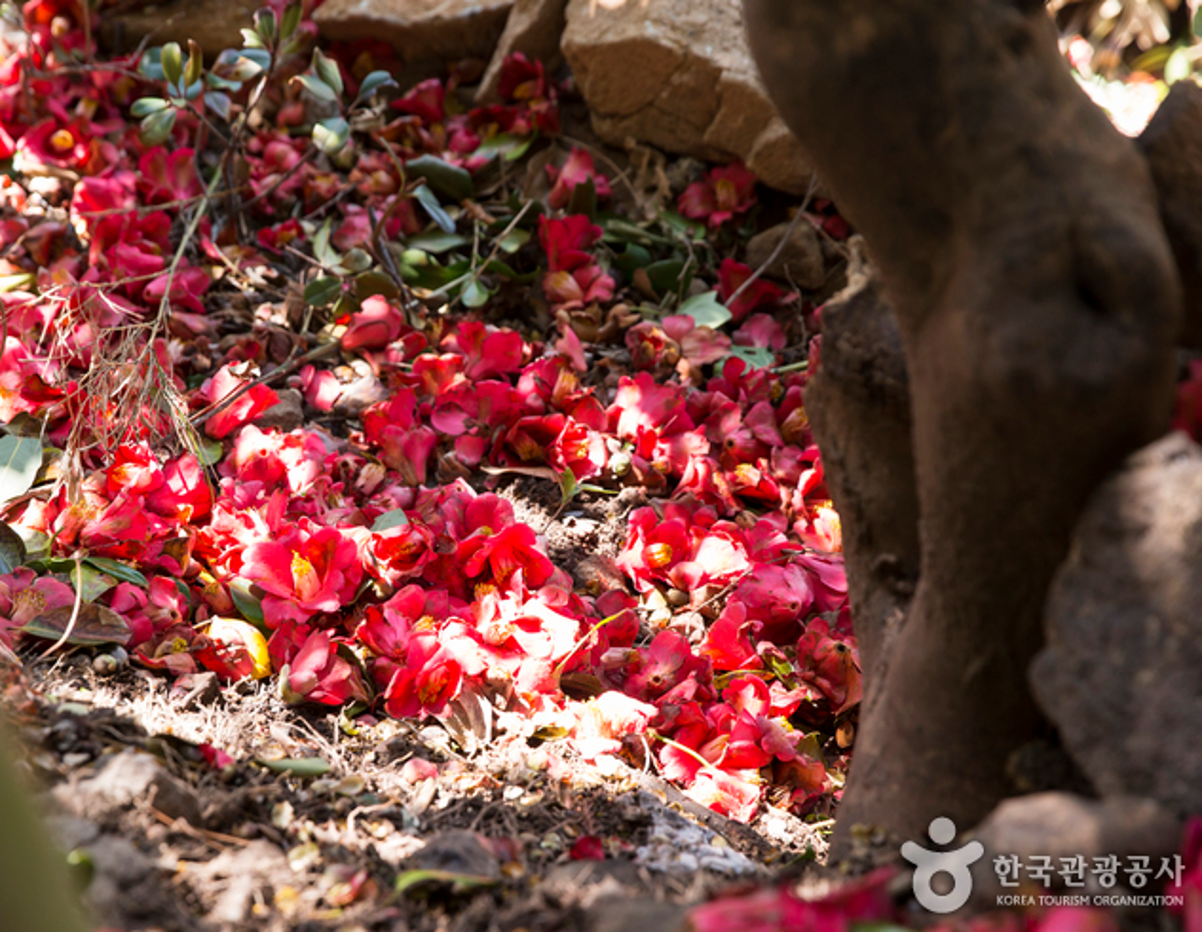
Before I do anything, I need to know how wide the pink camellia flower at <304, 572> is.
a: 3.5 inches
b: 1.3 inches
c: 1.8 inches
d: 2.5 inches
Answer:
d
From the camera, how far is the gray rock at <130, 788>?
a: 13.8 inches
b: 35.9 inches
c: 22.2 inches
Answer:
c
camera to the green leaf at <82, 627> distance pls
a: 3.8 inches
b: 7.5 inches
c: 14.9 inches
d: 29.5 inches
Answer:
d
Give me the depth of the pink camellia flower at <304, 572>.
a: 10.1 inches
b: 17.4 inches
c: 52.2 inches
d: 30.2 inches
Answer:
d
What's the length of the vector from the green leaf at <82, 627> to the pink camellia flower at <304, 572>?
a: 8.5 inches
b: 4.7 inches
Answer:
b
